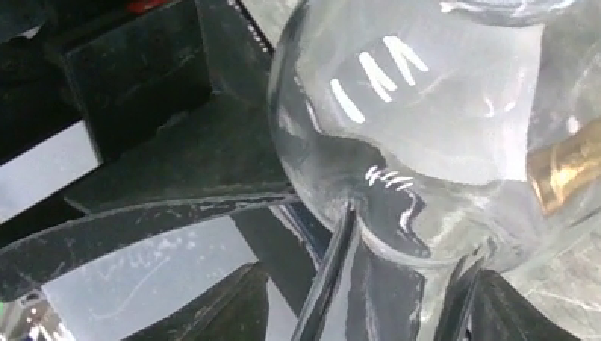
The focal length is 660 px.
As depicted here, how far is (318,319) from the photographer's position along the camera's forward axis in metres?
0.133

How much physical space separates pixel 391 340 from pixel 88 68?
13.1 centimetres

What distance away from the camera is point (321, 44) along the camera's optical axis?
0.164m

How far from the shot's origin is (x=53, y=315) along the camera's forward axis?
0.785m

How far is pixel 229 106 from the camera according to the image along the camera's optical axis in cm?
24.1

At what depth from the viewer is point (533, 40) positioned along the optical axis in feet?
0.471

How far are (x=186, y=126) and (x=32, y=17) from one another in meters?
0.061

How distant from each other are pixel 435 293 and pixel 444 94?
0.045 metres

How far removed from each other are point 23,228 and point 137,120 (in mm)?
50

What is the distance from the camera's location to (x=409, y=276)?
0.139 m

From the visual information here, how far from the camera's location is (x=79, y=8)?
213mm

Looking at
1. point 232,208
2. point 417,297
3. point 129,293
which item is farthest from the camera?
point 129,293

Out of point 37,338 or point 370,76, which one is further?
point 37,338

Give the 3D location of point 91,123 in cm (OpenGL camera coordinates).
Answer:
(-6.5, 1.4, -21.8)

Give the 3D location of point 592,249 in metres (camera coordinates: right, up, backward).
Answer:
(0.132, -0.036, -0.281)

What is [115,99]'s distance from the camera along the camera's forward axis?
0.221 metres

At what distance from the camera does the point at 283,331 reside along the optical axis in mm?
464

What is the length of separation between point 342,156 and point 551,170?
0.050 meters

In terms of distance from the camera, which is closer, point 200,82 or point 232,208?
point 232,208

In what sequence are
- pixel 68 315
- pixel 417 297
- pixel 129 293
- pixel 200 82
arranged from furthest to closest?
pixel 68 315 → pixel 129 293 → pixel 200 82 → pixel 417 297

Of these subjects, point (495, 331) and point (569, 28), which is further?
point (569, 28)

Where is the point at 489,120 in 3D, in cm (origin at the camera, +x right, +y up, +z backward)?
(4.3, 1.1, -14.5)
